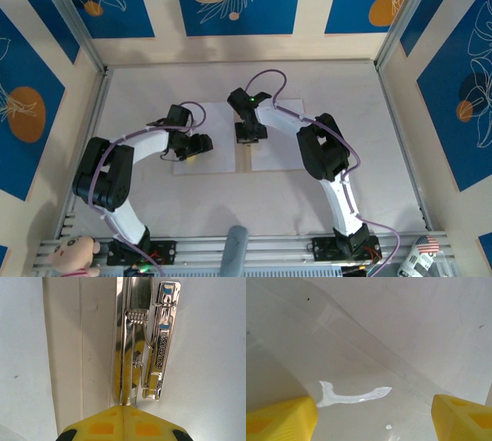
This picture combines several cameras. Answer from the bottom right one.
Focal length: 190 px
Prompt: What movement along the gripper's own three axes takes its tips to the folder at x=358, y=307 in millimeters?
Response: left by 6, then up by 46, then forward by 15

Prompt: Which way should I jog the tool to line it up with the files at x=405, y=279, left or right?
Response: right

Prompt: How much further along its pointing direction must the tool tip go to reach the level of the files at x=405, y=279 in millimeters? Just the number.
Response: 28

Prompt: Please tell me if, in the camera image, the end effector must shift up or down to be aimed at the files at x=405, y=279.
Response: up

